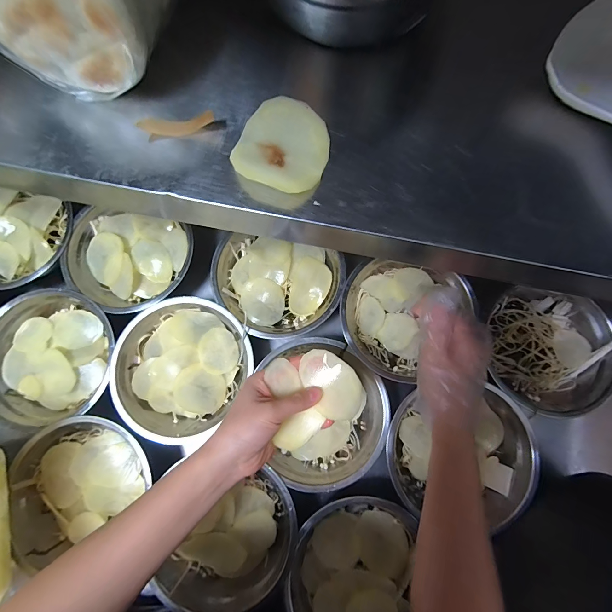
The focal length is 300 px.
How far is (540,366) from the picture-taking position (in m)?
0.437

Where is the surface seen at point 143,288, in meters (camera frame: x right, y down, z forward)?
(-0.250, -0.026, 0.466)

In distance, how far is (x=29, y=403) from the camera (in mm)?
445

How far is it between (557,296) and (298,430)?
43.7cm

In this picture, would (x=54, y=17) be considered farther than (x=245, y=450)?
No

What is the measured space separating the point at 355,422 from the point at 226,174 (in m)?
0.370

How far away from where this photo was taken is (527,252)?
19.9 centimetres

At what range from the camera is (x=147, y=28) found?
193 mm

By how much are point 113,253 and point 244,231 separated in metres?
0.202

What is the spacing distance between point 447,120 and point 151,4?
0.236 m

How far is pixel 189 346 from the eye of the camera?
435 mm

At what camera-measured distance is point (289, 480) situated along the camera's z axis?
396mm

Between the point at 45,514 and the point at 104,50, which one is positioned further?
the point at 45,514

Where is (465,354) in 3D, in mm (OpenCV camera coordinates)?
(154, 47, 292)

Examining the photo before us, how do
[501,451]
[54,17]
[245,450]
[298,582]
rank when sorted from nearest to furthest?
[54,17] < [245,450] < [298,582] < [501,451]

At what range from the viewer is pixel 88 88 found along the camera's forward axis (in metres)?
0.216

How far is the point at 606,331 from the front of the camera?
1.393 ft

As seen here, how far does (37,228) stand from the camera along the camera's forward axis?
46.9cm

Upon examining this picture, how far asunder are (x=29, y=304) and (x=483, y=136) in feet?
1.987

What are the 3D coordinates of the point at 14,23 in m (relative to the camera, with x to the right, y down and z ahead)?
(-0.178, -0.172, 0.185)

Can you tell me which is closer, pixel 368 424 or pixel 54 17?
pixel 54 17

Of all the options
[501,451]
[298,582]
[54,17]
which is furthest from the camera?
[501,451]

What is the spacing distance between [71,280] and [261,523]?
437 mm
